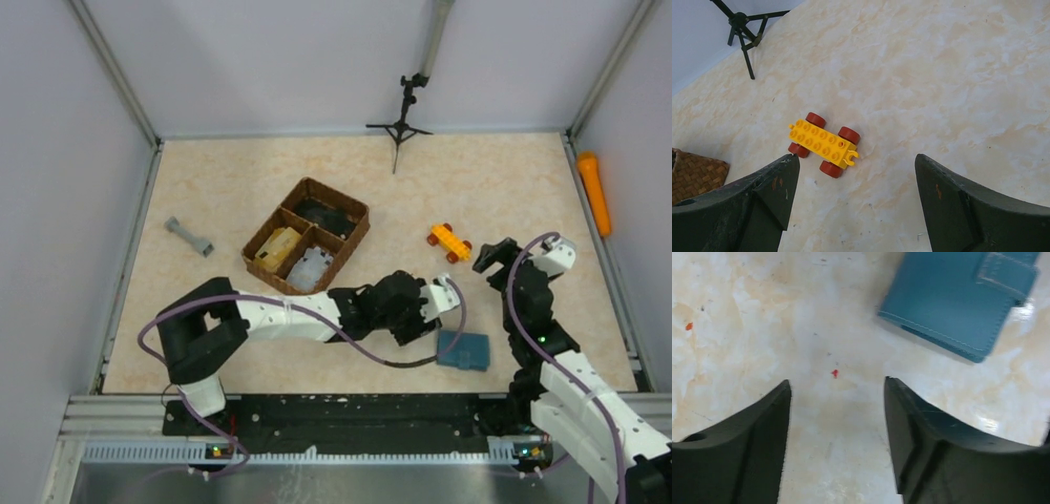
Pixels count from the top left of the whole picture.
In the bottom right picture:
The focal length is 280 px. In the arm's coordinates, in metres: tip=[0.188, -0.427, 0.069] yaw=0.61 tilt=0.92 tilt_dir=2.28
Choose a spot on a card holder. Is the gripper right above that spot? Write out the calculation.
Card holder: at (963, 278)
Where the gripper would land: (852, 378)
Error right in the picture ≈ 0.072 m
Error up in the picture ≈ 0.065 m
Picture right, in the arm's axes = (cos(yaw), sin(yaw)) = (cos(0.61), sin(0.61)) = (0.820, 0.573)
Picture up, in the arm's axes = (-sin(yaw), cos(yaw)) = (-0.573, 0.820)
Move = error right · picture right + error up · picture up = 0.072 · (0.820, 0.573) + 0.065 · (-0.573, 0.820) = (0.022, 0.095) m
New position = tip + move = (0.188, -0.427) + (0.022, 0.095) = (0.210, -0.332) m
Length of the move = √(0.022² + 0.095²) = 0.098 m
Lined up (within 0.02 m)? 0.098 ≥ 0.02, so no
